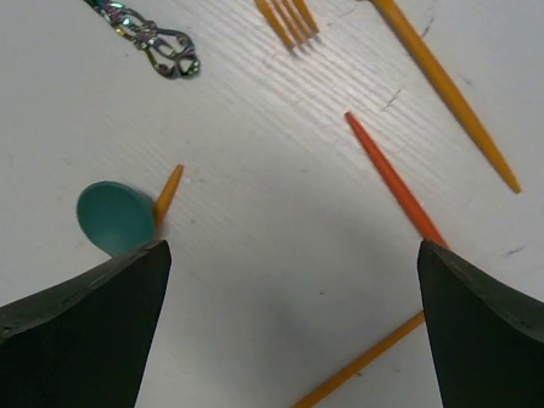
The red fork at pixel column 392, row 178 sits 0.121 metres from the gripper's fingertips.
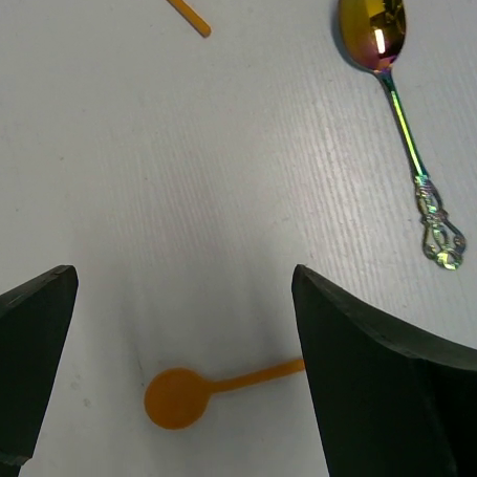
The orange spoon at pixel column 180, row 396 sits 0.174 metres from the gripper's fingertips.
